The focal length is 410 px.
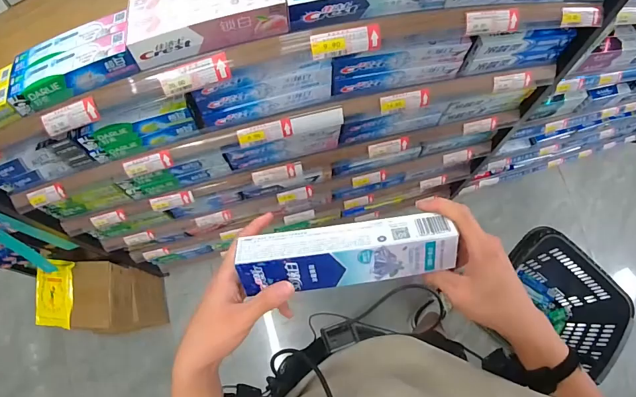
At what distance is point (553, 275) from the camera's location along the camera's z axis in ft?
4.537

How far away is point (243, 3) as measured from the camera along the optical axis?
0.438m

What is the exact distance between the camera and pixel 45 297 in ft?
3.549

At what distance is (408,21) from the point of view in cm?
52.9

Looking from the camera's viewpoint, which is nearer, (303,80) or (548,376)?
(548,376)

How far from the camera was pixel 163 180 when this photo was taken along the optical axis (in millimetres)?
801

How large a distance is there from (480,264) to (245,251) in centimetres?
23.0

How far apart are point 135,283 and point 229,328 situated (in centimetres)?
108.4

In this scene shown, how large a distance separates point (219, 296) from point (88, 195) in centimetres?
55.4

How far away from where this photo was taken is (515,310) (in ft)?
1.184

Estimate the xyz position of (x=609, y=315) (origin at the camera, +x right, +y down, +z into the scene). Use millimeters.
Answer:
(986, 426, 1103)

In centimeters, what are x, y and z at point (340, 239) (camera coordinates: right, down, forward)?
(2.1, 3.9, 38.5)

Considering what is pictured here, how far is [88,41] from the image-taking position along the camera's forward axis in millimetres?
444

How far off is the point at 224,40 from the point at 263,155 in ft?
1.163

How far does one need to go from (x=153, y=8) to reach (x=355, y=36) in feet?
0.885

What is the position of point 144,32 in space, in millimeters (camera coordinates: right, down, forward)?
(-216, -194, 432)

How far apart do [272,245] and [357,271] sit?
0.280ft

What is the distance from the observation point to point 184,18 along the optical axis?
433mm

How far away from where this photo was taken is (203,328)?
1.239 feet
